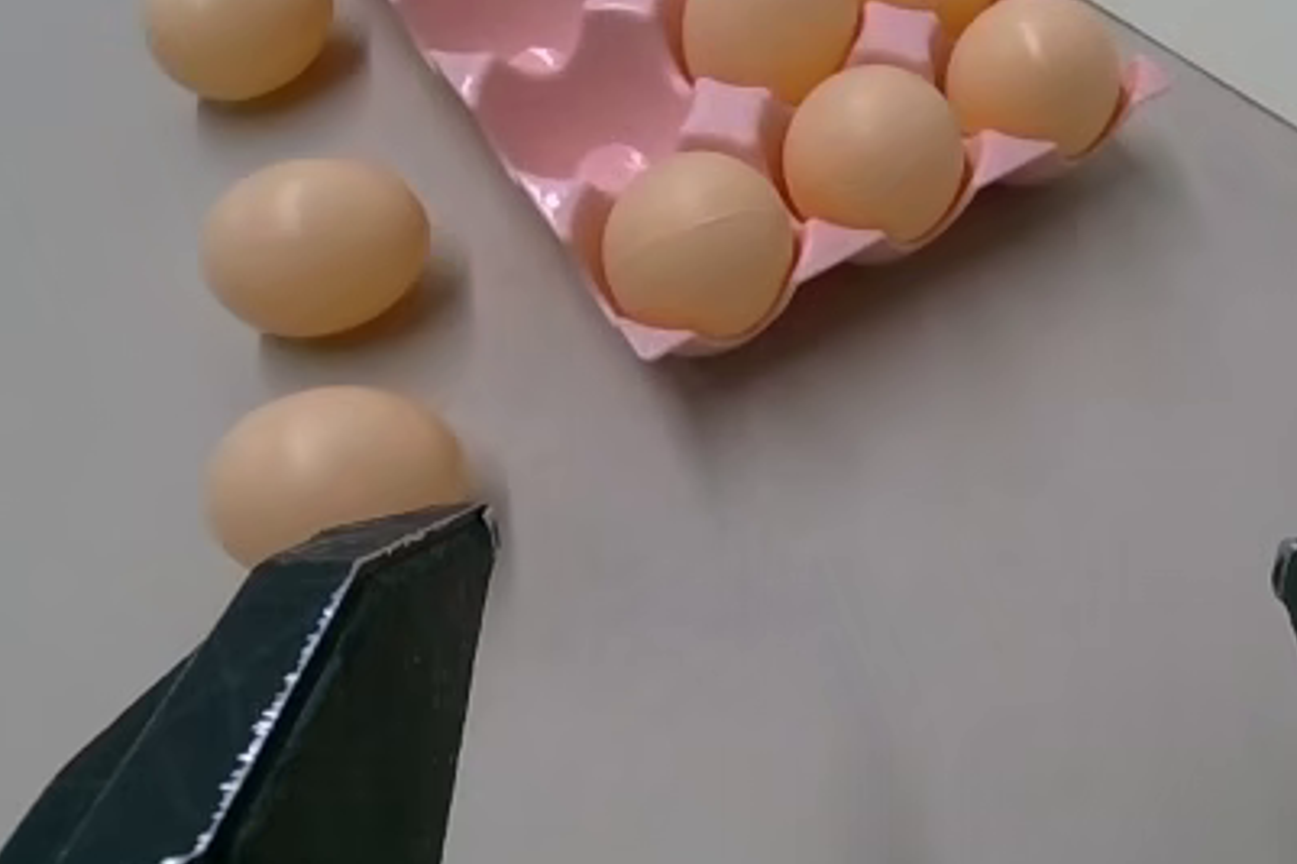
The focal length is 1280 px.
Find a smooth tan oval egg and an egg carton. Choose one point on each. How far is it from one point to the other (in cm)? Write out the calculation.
Smooth tan oval egg: at (700, 237), depth ≈ 24.8 cm
Egg carton: at (599, 27), depth ≈ 29.1 cm
Offset across the image ≈ 6.3 cm
Depth offset = 29.1 - 24.8 = 4.3 cm
Straight-line distance = √(offset across the image² + depth offset²) = √(6.3² + 4.3²) = 7.6 cm
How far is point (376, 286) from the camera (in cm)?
27.2
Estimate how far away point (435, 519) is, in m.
0.094
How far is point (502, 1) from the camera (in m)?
0.322
